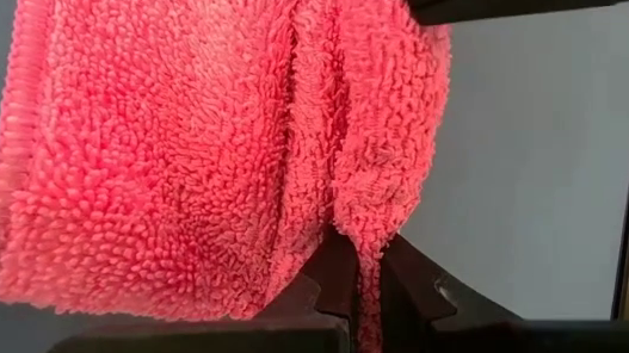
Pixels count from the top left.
- Guess how far the spot at (534, 315) is from the lens.
- About 18.6 centimeters.
- is the spot at (456, 167) nearer to camera compared to the spot at (321, 177)
True or false?
- False.
- When you look at this picture and think about how far things are from the camera, which would you say is nearer, the spot at (62, 39) or the spot at (284, 187)?
- The spot at (62, 39).
- Report the depth value at the spot at (210, 123).
- About 10.2 centimeters.
- How far apart, point to point, are the spot at (321, 177) and the spot at (210, 123)?
- About 3.2 centimeters.
- How far is the spot at (109, 316) from where the picture was taken?
- About 9.7 centimeters.
